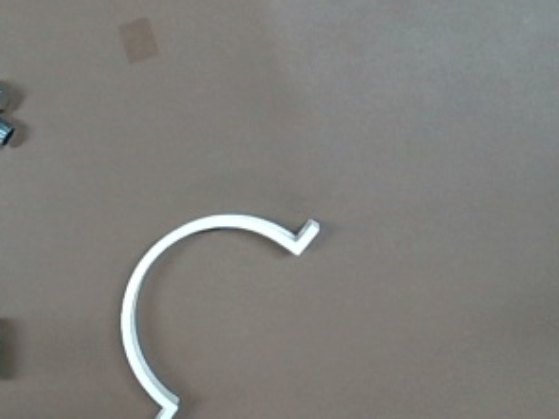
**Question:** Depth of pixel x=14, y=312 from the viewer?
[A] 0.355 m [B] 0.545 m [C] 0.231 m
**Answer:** [B]

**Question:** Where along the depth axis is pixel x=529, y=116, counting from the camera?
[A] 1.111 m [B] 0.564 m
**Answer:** [B]

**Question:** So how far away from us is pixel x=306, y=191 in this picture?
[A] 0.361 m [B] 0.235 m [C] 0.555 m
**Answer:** [C]

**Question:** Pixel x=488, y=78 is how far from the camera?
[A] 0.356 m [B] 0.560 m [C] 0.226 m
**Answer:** [B]

